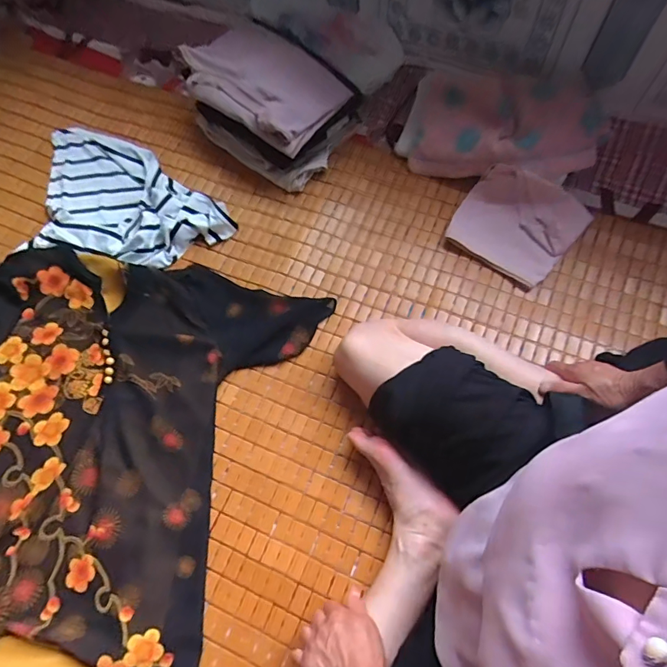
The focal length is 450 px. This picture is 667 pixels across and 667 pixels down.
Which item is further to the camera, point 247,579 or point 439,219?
point 439,219

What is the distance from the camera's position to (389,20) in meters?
0.86

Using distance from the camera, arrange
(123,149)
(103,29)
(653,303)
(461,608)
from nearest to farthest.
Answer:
(461,608) < (653,303) < (123,149) < (103,29)

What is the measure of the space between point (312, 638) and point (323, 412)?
0.955 feet

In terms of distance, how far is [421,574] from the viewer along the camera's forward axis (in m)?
0.55

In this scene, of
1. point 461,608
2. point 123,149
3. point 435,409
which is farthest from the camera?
point 123,149

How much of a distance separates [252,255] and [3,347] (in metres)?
0.44

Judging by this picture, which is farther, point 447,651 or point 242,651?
point 242,651

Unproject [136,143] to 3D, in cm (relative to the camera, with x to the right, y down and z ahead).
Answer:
(-41.2, -39.6, 93.5)

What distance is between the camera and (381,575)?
580 millimetres

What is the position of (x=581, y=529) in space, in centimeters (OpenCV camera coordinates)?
(14.9, 11.8, 26.9)

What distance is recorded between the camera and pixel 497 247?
2.519 ft

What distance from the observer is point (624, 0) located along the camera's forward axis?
616 millimetres

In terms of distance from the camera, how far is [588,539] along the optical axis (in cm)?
25.9

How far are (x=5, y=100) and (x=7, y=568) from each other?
1.00 meters

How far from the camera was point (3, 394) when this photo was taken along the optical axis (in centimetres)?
72.1

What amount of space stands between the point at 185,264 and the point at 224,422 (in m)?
0.31

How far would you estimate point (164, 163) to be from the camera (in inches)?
36.23

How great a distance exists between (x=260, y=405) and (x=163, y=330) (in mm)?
207

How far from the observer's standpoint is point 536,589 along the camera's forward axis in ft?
0.91

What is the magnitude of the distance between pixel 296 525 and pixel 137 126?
34.66 inches

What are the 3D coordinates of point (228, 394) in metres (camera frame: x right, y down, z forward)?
(-0.168, 0.097, 0.718)

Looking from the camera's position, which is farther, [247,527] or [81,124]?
[81,124]
